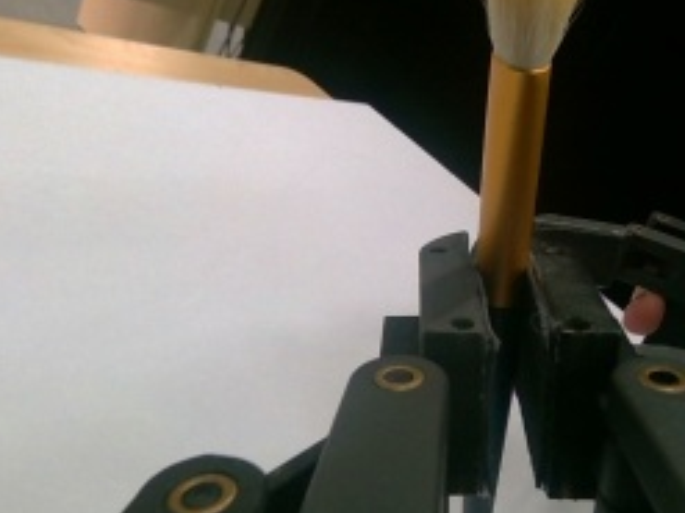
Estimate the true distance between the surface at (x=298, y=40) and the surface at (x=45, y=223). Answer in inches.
About 53.0 in
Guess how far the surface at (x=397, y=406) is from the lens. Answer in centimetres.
About 6.9 cm
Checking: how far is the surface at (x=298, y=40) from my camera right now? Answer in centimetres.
About 152.6 cm
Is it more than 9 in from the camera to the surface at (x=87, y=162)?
Yep
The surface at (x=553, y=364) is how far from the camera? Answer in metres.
About 0.077 m
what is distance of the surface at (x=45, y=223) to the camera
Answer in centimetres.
About 28.4 cm
